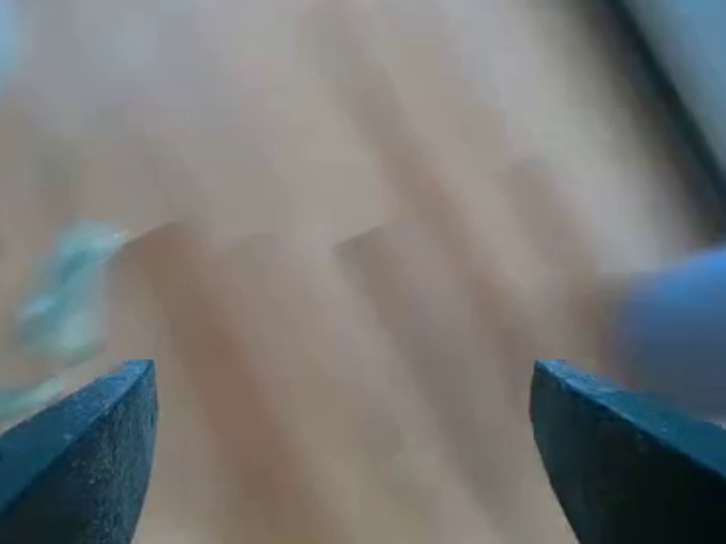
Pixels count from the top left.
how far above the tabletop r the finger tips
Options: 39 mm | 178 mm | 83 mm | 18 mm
178 mm
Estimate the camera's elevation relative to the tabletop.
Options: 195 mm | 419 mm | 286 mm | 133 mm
286 mm
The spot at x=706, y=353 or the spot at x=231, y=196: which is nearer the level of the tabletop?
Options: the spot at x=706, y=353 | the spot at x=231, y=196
the spot at x=231, y=196
